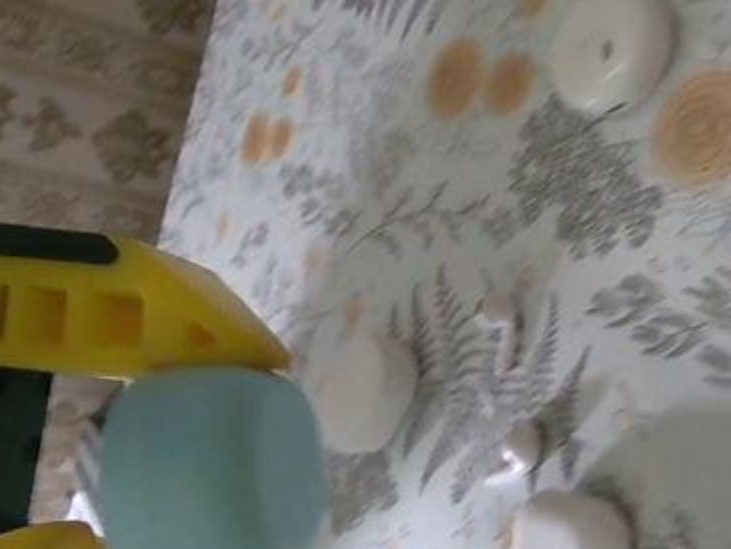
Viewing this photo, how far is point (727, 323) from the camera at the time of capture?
0.24 meters

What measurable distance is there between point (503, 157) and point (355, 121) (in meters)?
0.13

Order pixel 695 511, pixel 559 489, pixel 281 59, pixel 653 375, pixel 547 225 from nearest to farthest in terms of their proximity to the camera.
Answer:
pixel 695 511 < pixel 653 375 < pixel 559 489 < pixel 547 225 < pixel 281 59

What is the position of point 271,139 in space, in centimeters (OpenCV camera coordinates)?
(-6.3, -9.2, 53.7)

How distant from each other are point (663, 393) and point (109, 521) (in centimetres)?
18.8

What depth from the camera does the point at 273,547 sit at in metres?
0.13

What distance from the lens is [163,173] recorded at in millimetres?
762

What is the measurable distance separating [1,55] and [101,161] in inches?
4.71

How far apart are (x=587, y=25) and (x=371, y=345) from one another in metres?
0.17

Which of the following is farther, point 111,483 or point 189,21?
point 189,21

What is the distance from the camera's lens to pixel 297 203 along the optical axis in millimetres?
490

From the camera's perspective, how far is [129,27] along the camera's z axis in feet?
2.35

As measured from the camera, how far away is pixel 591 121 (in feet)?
0.98

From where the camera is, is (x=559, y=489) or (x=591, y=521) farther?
(x=559, y=489)

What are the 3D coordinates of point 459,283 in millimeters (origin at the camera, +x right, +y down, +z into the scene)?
(43, 4, 351)

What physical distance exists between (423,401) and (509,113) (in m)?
0.14

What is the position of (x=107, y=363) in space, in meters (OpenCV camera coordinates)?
(-0.047, 0.016, 0.145)

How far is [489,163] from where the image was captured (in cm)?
34.6

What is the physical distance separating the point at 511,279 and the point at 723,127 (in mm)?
106

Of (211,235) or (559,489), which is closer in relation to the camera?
(559,489)

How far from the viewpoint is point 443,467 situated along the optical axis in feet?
1.12

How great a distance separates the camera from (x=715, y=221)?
249 millimetres

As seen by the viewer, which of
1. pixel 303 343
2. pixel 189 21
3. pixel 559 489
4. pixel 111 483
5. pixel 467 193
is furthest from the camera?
pixel 189 21
